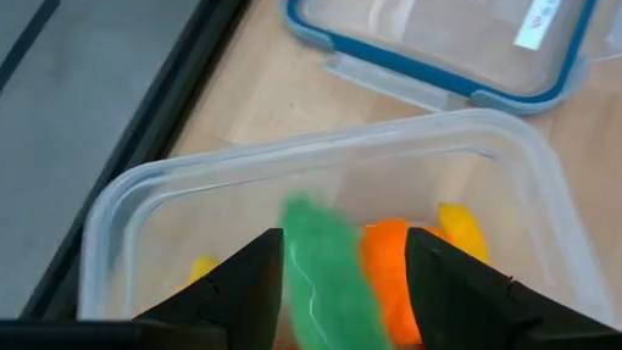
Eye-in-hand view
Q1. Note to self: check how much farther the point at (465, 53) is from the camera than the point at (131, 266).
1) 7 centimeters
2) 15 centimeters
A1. 1

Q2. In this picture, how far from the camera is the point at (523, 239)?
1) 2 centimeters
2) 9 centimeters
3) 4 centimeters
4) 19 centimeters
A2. 4

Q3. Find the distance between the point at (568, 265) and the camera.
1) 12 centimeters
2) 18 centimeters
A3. 1

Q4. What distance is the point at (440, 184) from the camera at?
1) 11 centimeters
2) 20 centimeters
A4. 2

